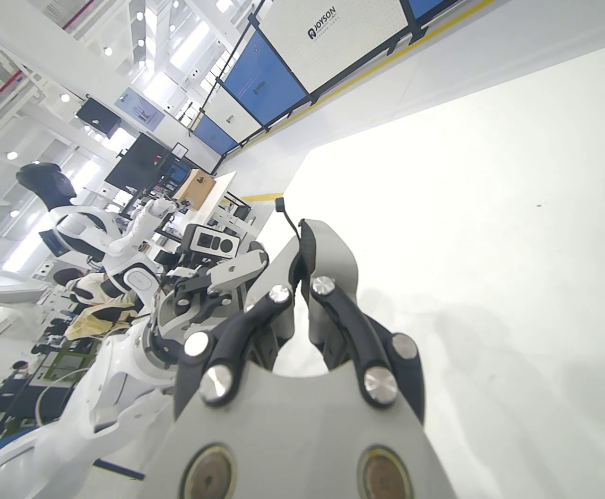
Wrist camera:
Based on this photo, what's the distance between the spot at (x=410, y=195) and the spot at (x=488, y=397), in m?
Approximately 0.260 m.
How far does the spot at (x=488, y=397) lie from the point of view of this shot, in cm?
The spot at (x=488, y=397) sits about 18.6 cm away.
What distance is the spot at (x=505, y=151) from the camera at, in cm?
Looks like 27.5 cm.
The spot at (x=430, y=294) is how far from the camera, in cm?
25.7 cm, roughly.
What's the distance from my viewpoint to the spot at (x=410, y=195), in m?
Its depth is about 0.342 m.
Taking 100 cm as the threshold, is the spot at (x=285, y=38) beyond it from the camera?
Yes
